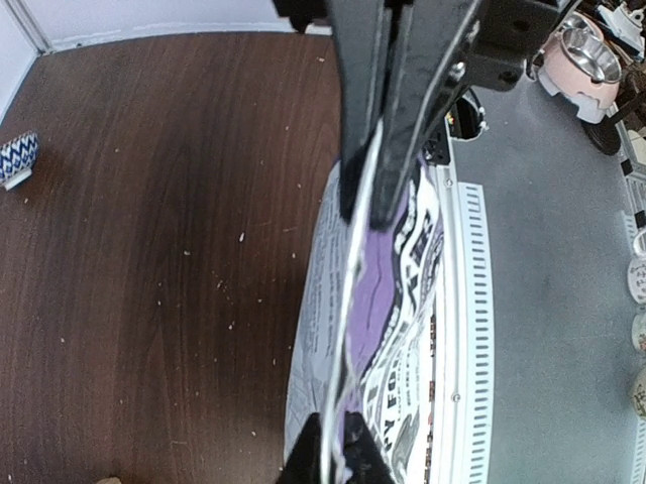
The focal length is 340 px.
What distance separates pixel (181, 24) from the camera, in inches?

about 18.8 in

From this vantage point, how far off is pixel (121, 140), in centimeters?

about 40.3 cm

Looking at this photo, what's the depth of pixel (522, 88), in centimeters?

about 51.0 cm

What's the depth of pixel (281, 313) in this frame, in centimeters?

about 36.8 cm

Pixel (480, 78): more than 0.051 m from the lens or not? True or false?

true

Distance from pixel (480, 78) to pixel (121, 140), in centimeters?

about 47.0 cm

